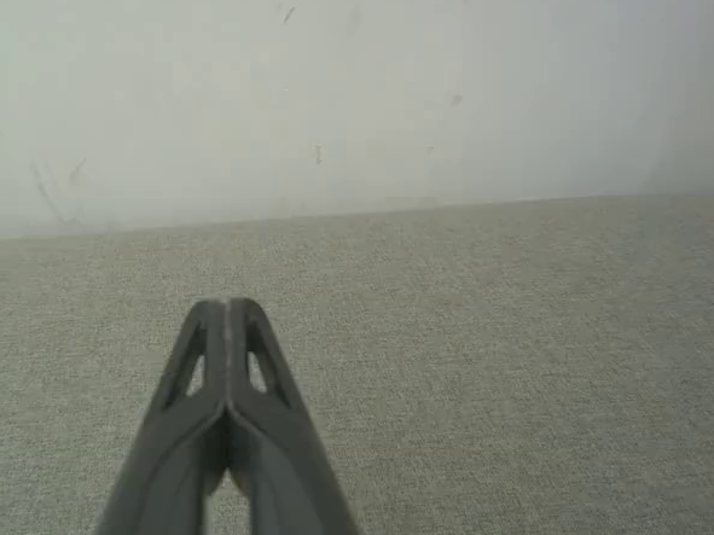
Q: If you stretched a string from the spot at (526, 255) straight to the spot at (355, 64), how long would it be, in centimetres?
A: The distance is about 23.6 centimetres.
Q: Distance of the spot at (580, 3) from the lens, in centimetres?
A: It's 53.1 centimetres away.
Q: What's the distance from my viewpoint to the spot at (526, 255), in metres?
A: Roughly 0.384 metres.
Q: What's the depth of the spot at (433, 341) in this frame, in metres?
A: Approximately 0.317 metres.
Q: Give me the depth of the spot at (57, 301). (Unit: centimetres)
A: Around 34.3 centimetres.
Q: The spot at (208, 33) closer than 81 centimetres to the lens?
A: yes
